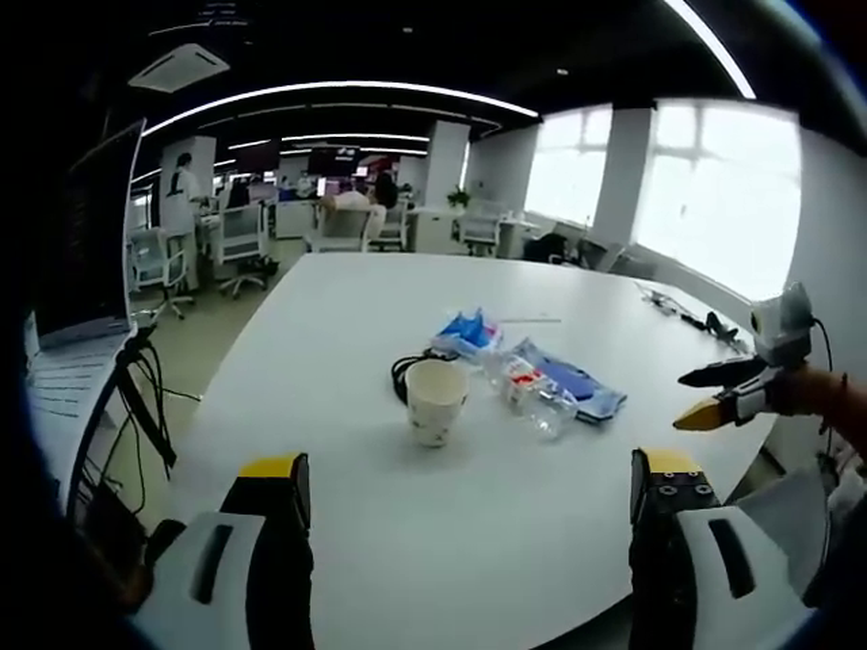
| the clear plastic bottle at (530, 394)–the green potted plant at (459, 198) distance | 359.8 cm |
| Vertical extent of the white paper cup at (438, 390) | 7.9 cm |
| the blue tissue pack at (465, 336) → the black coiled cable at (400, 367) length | 13.0 cm |
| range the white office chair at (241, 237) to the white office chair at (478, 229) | 265.7 cm |
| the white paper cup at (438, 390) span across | 5.6 cm |
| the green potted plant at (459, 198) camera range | 344.8 cm |
